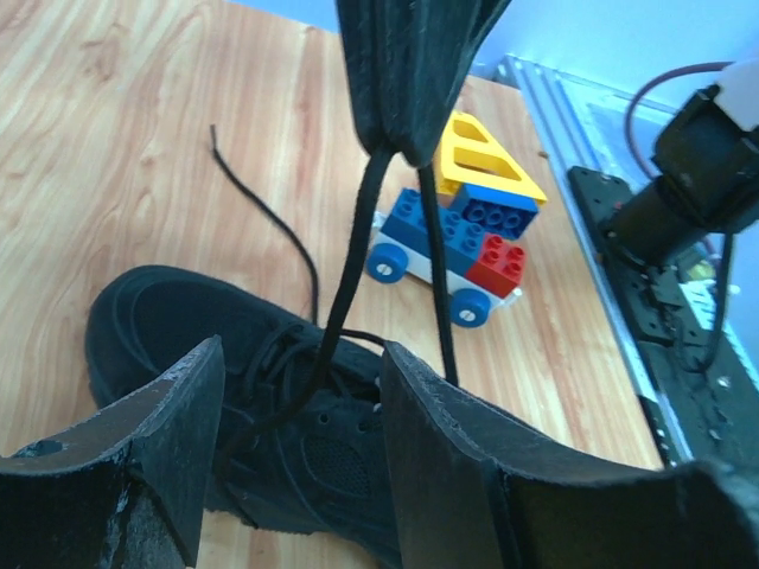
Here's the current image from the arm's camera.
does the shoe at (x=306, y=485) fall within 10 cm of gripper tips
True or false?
True
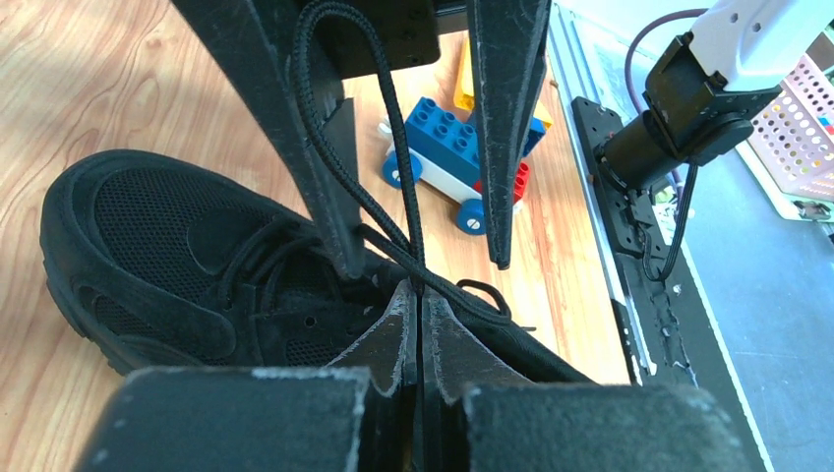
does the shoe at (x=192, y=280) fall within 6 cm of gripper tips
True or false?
False
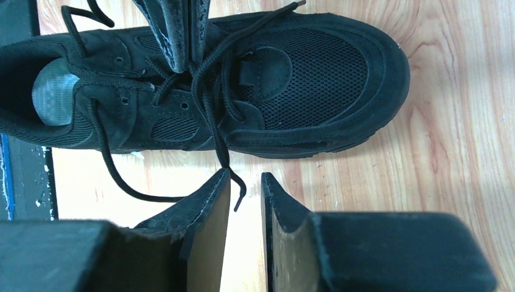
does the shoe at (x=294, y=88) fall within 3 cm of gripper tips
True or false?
False
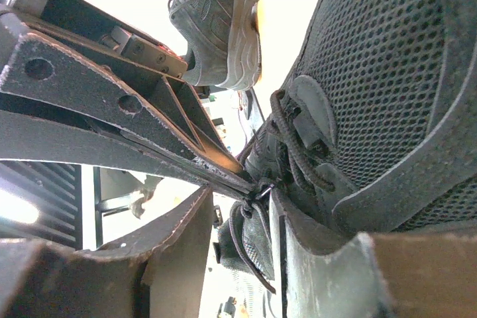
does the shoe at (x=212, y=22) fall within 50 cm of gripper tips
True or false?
True
